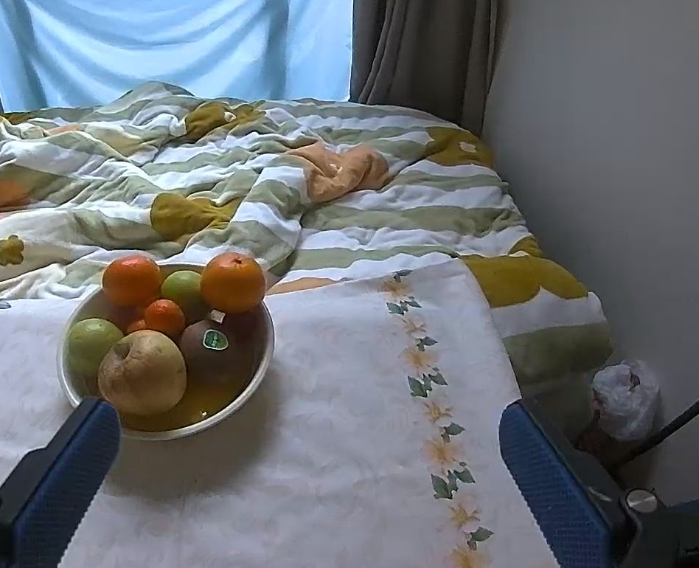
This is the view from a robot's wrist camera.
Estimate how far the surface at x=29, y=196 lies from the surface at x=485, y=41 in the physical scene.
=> ~1.34 m
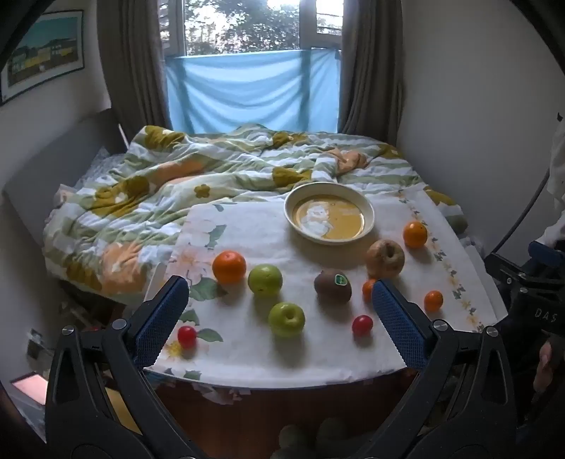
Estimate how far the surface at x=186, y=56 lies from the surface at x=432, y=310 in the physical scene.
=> ~1.87 m
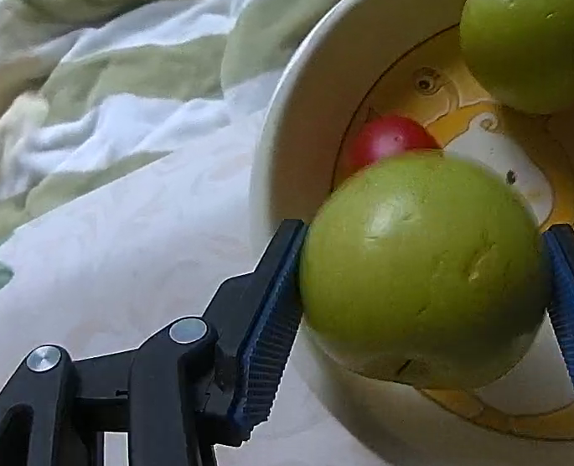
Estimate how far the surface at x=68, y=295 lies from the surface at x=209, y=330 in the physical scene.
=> ~0.13 m
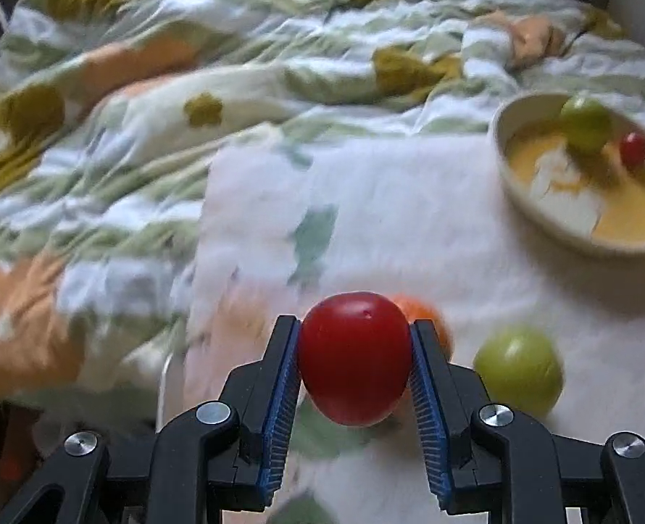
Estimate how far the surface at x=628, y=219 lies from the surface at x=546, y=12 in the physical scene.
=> ~0.91 m
